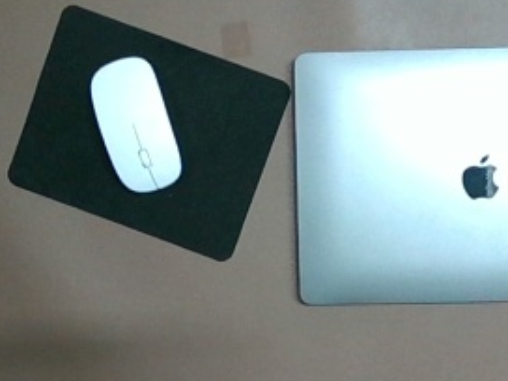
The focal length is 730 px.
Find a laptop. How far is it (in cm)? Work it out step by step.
Pixel: (467, 176)
Edge pixels: (478, 49), (482, 301)
Size in the image = sqrt((482 - 478)**2 + (301 - 49)**2) = 252 px
True size ~ 21.0 cm
Depth = focal length * true size / size in the image = 730 * 21.0 / 252 = 60.8 cm
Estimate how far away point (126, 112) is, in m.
0.595
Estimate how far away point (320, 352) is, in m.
0.629
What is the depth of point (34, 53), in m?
0.615
